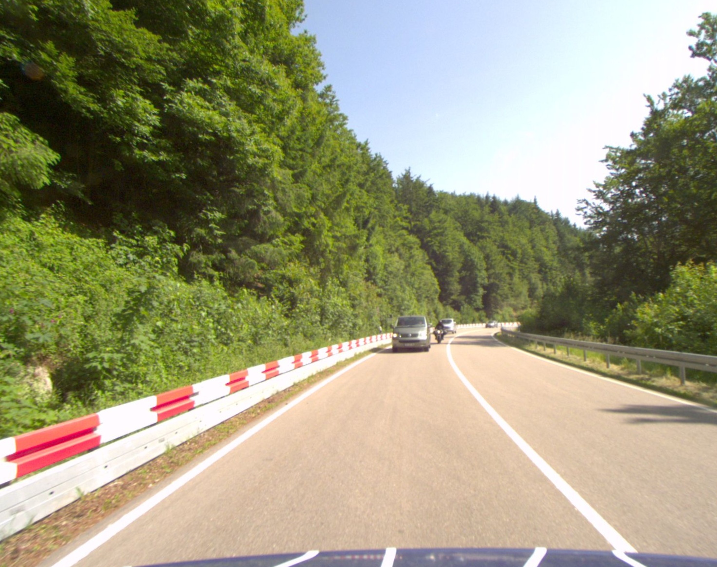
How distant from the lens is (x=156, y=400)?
7.40 meters

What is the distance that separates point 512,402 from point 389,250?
54172mm

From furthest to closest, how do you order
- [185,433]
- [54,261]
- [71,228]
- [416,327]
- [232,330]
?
1. [416,327]
2. [71,228]
3. [232,330]
4. [54,261]
5. [185,433]

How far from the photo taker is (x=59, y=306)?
857cm

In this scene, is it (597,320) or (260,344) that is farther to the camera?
(597,320)

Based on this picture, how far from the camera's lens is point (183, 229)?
52.5 ft

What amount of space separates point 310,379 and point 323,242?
1679 cm

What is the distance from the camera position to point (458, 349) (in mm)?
24660

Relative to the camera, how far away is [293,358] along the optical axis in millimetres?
13576

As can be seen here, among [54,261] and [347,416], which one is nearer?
[347,416]

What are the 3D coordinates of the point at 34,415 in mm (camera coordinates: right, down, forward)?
(-4499, 1873, 6421)

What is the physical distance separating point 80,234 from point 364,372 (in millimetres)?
8874

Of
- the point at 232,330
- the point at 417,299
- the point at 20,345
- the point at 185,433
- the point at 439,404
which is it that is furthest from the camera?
the point at 417,299

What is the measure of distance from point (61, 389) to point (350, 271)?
27.4m

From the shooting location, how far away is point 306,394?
10.6 m

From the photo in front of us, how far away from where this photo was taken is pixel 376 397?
979 cm

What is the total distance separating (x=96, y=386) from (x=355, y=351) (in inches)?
550

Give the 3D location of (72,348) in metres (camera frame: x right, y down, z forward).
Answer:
(-4.71, 1.11, 7.68)

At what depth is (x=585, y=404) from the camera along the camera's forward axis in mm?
8204

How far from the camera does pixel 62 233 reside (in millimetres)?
11848

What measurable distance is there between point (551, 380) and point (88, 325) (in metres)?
11.1

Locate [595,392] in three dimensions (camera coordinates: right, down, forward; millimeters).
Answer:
(5488, 2502, 9572)

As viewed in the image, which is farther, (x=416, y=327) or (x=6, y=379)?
(x=416, y=327)
